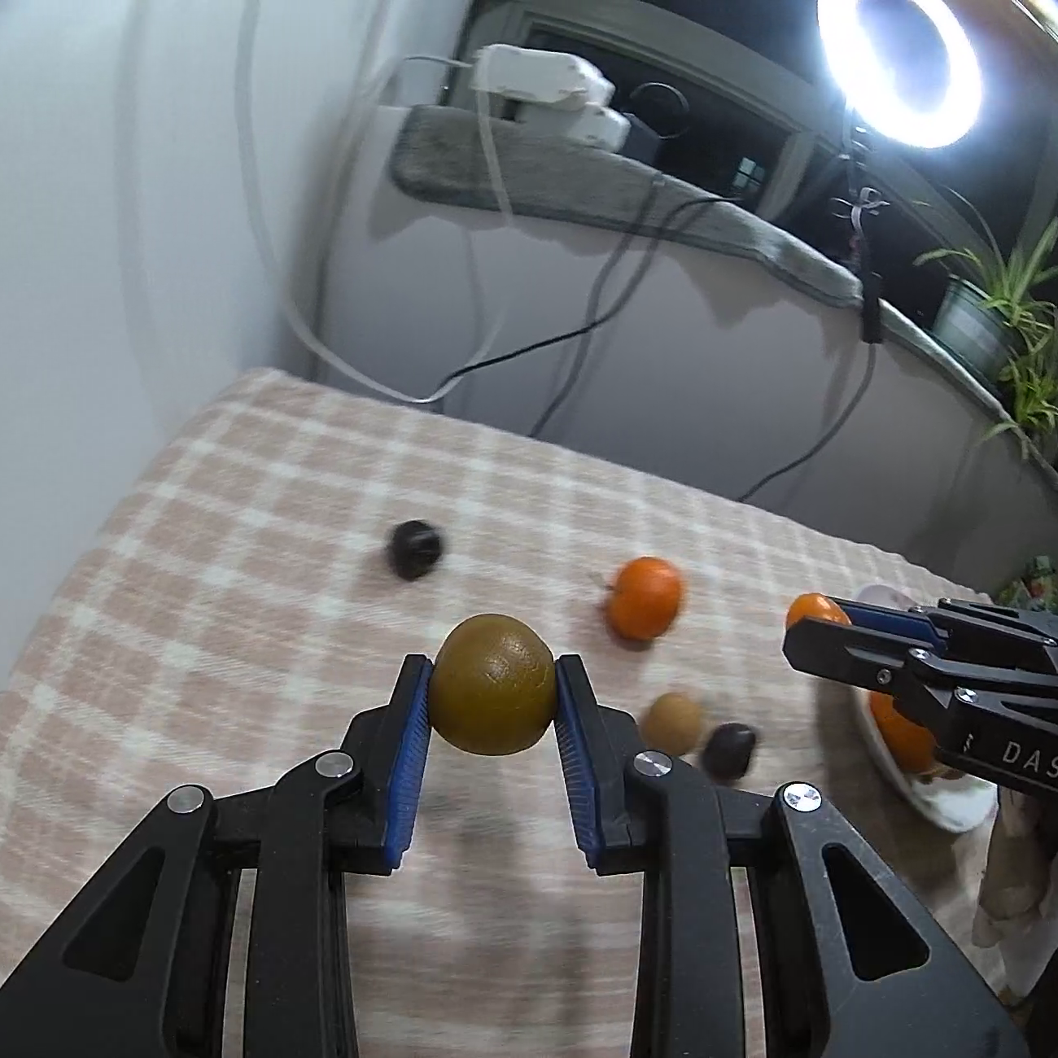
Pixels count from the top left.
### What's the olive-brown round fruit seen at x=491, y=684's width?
0.028 m

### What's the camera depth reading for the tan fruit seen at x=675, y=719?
0.177 m

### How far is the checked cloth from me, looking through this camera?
0.184 m

